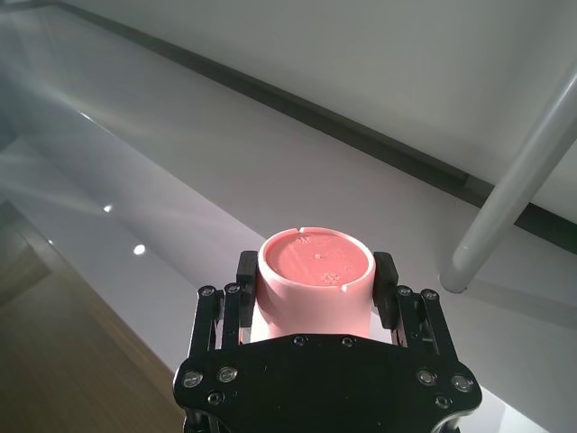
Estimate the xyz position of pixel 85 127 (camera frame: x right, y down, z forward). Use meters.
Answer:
(-0.577, -0.260, 0.990)

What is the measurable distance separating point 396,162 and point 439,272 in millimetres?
316

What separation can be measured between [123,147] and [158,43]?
1.847ft

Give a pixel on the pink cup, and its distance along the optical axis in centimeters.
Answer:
(315, 280), 15.4 centimeters

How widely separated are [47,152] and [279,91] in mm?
1120

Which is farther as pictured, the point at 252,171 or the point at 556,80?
the point at 252,171

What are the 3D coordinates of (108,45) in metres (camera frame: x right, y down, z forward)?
(-0.632, -0.607, 1.222)

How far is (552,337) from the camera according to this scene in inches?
22.64

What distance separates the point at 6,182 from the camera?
5.192 ft

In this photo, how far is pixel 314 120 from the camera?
0.961 m

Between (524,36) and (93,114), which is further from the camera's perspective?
(93,114)

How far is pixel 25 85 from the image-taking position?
113.7 cm

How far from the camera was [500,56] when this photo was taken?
57.0cm

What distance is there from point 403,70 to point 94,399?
1227mm

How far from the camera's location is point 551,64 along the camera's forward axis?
0.535 metres

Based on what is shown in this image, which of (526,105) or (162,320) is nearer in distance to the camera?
(526,105)

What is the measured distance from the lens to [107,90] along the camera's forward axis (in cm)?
101.5

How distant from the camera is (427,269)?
2.156 ft
